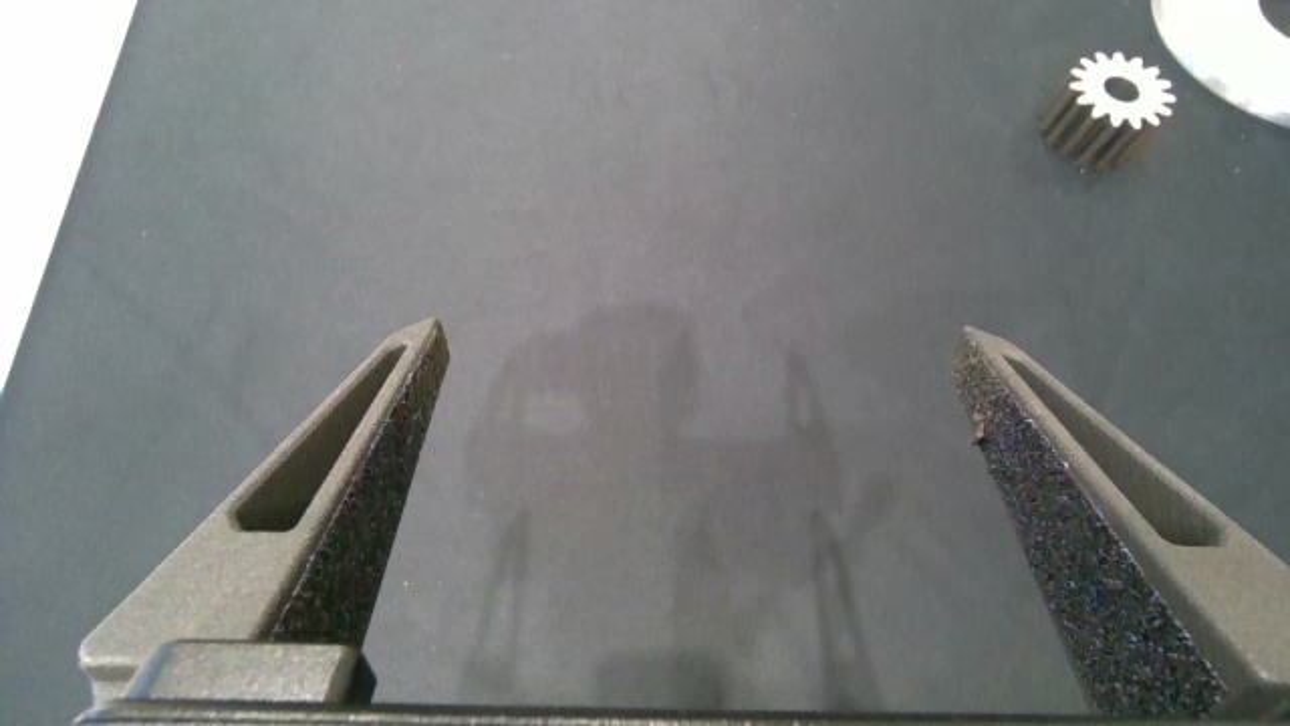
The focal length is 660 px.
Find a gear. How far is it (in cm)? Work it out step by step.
Location: (1109, 111)
Edges: (1067, 86), (1150, 136)
Apparent span = sqrt((1150 - 1067)^2 + (136 - 86)^2) = 97 px
True span ≈ 3.9 cm
Depth = focal length * true span / apparent span = 660 * 3.9 / 97 = 26.5 cm
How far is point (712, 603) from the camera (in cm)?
21.8
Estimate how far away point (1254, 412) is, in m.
0.24
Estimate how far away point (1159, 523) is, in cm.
8.5
